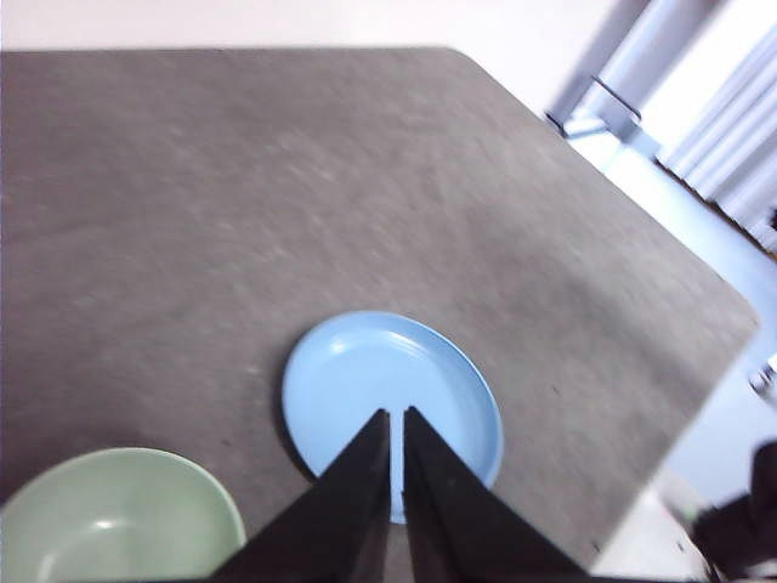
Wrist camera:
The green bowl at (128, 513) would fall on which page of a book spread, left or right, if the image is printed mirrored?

right

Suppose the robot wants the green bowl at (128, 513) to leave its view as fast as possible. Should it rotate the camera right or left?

right

